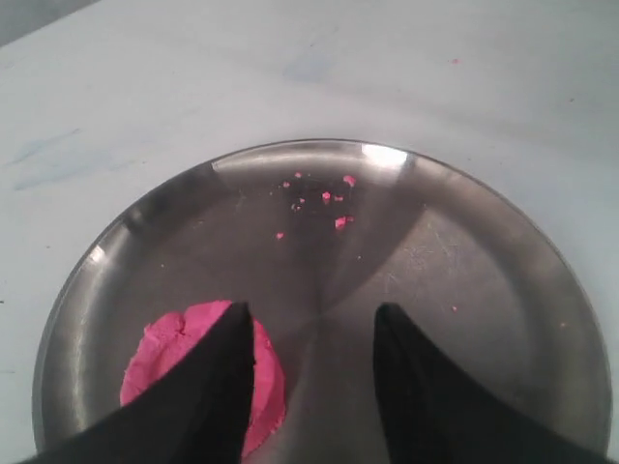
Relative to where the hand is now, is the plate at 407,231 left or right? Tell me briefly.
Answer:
Right, I think.
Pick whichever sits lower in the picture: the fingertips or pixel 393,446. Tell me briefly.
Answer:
Pixel 393,446 is lower in the picture.
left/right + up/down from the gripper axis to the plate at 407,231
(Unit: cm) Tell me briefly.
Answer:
The gripper should go 5.8 cm right and 4.0 cm down.
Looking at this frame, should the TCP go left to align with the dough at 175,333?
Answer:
Yes.
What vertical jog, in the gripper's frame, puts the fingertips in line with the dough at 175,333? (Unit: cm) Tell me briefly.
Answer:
Shift 5.6 cm down.
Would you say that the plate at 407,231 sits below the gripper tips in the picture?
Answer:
No.
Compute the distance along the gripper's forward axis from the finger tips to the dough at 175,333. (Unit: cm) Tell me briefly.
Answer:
About 8.2 cm along the axis.
